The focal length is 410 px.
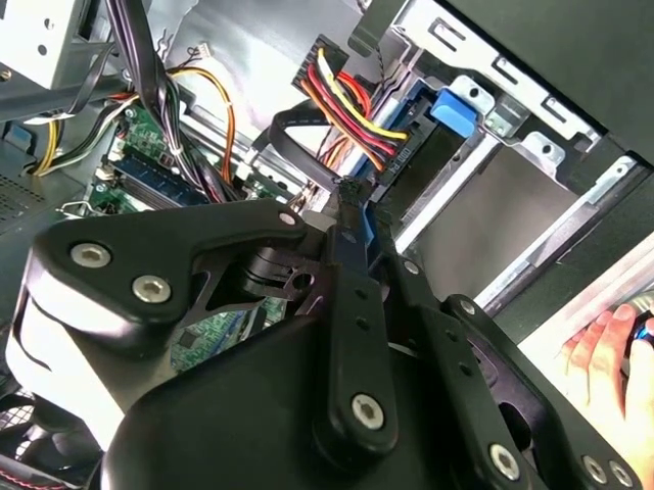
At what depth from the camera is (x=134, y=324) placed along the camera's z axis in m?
0.064

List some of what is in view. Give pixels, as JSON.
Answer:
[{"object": "black wire connector", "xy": [406, 153]}]

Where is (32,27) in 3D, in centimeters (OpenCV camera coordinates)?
(-10.7, -7.9, 14.6)

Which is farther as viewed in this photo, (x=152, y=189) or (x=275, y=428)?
(x=152, y=189)

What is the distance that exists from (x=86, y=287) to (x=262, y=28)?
0.890 ft

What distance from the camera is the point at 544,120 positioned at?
0.147 metres

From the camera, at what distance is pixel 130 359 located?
0.222ft

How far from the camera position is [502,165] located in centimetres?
26.9

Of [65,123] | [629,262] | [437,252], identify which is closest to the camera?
[437,252]

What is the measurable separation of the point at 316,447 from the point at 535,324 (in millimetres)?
139

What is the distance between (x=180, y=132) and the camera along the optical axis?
0.245 m

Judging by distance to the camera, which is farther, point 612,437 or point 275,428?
point 612,437

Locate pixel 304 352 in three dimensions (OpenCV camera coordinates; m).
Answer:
(-0.004, 0.021, 0.078)

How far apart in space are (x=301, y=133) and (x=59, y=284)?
267 millimetres

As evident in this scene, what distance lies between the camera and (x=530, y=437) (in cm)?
9.1

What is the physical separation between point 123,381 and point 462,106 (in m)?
0.139

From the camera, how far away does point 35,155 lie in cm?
33.5

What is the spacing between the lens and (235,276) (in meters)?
0.107
